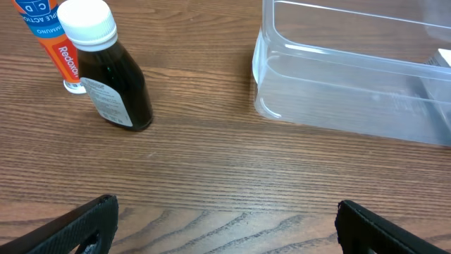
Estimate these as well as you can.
<question>Would a person carrying the container near (345, 80) over to the bottle near (111, 76) have to move it toward the right or the left side of the photo?</question>
<answer>left</answer>
<question>Should the white cap near (85, 16) be moved right or left so that it lands in the horizontal middle of the photo?</question>
<answer>right</answer>
<question>Which direction on screen, down or up, brings the white cap near (85, 16) to the bottle near (111, 76)?</question>
<answer>down</answer>
<question>To get to the white cap near (85, 16), does the container near (345, 80) need to travel up or down in the frame?</question>
<answer>up</answer>
